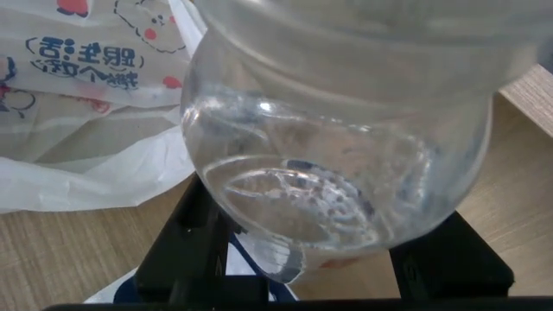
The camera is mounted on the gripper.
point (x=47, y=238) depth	19.8 cm.
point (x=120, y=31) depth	31.6 cm.
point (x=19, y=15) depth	24.7 cm.
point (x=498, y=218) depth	33.1 cm.
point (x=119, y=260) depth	21.3 cm.
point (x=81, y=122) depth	26.2 cm.
